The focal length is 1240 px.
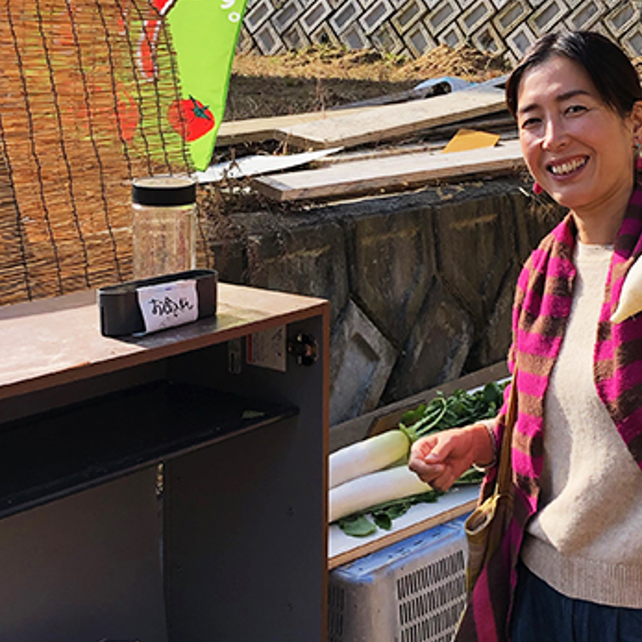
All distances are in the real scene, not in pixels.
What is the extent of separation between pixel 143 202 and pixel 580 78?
34.7 inches

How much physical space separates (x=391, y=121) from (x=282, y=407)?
3184mm

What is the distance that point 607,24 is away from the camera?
1196cm

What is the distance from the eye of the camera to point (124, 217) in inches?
114

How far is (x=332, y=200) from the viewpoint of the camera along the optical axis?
4327mm

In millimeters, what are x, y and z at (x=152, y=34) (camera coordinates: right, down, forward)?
(-405, -694, 3039)

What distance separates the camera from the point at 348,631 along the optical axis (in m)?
2.97

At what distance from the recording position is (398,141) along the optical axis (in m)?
5.72

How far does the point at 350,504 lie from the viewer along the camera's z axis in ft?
10.7

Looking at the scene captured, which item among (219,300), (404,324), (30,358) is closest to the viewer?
(30,358)

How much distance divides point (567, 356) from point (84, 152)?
125 centimetres

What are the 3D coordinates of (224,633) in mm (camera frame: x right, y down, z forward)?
(-230, 757, 3049)

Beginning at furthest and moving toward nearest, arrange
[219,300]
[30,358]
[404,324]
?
[404,324] → [219,300] → [30,358]

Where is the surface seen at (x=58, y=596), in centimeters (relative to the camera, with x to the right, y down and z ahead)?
(-62, 65, 301)

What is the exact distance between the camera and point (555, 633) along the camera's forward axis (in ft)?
7.41

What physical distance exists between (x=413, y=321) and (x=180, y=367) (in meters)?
1.42

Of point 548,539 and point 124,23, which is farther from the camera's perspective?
point 124,23

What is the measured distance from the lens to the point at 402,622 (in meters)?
2.97

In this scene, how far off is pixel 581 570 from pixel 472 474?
1421 millimetres

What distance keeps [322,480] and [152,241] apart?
2.20ft

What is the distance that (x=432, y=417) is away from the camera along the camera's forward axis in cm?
372
